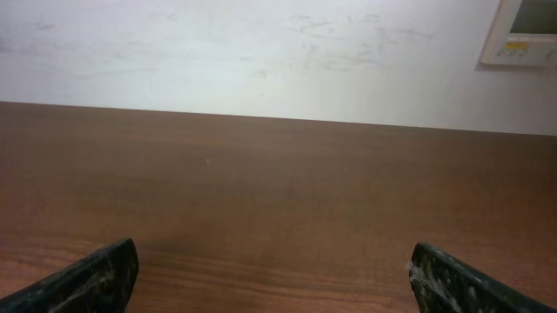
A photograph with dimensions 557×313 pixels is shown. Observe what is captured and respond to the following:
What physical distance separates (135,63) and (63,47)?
6.16 inches

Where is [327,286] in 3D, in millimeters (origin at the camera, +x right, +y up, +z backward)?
(50, -127, -273)

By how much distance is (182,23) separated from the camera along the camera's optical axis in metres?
0.548

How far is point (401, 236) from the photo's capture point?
0.334m

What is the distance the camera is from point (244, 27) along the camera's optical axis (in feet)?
1.778

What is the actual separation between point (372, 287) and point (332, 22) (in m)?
0.452

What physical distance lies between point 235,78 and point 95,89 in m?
0.326

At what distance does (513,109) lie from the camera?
0.569 meters

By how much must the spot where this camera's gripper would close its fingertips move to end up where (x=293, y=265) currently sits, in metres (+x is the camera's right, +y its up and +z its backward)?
(0.018, -0.080, -0.198)

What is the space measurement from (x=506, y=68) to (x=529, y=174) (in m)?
0.211

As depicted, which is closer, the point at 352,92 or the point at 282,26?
the point at 282,26

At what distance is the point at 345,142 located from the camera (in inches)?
21.22

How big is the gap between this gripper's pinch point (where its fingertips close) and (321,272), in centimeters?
21.5

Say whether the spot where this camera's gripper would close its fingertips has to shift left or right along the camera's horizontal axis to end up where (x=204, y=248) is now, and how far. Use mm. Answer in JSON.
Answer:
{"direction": "left", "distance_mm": 78}

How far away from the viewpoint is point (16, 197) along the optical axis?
0.373 metres

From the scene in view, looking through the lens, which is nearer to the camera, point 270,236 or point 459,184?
point 270,236

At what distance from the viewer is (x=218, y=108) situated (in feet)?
2.063

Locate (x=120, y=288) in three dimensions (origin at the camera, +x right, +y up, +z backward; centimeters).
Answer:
(-4.6, -4.0, -8.3)

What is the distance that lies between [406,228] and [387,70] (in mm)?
339

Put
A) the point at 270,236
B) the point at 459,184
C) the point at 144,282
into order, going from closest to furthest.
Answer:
the point at 144,282 → the point at 270,236 → the point at 459,184

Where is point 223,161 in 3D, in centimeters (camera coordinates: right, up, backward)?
(-8.7, -1.0, -46.7)

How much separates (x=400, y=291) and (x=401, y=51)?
0.441 metres

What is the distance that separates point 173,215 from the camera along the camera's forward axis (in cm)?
35.3

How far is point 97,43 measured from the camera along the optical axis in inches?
22.87

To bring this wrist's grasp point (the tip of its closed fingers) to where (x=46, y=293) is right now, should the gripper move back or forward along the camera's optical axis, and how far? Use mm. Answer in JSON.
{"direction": "back", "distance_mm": 35}

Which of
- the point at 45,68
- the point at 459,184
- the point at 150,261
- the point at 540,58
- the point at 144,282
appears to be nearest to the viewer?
the point at 144,282
